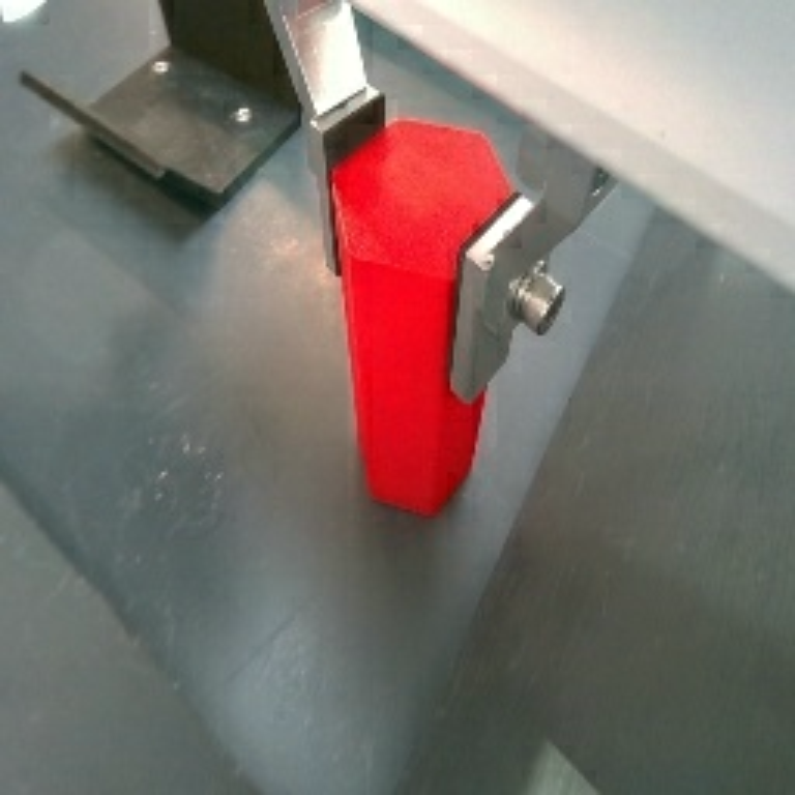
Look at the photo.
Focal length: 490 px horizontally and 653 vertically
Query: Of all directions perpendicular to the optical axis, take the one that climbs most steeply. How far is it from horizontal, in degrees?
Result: 34
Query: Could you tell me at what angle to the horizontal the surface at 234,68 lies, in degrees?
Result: 86
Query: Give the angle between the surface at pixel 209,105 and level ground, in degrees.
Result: 0
